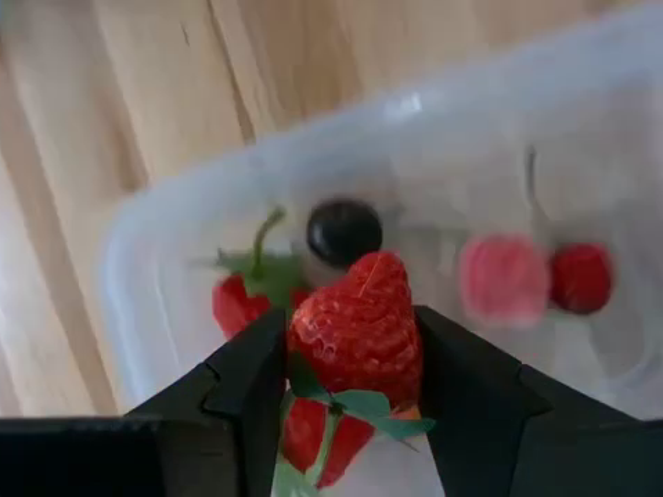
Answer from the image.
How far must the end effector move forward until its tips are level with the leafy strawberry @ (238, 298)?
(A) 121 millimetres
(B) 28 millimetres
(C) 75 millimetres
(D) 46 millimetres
D
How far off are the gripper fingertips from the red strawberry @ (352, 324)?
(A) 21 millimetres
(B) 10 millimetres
A
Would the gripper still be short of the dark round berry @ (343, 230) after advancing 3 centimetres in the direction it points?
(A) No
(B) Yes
B
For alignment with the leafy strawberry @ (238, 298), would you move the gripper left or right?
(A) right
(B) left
B
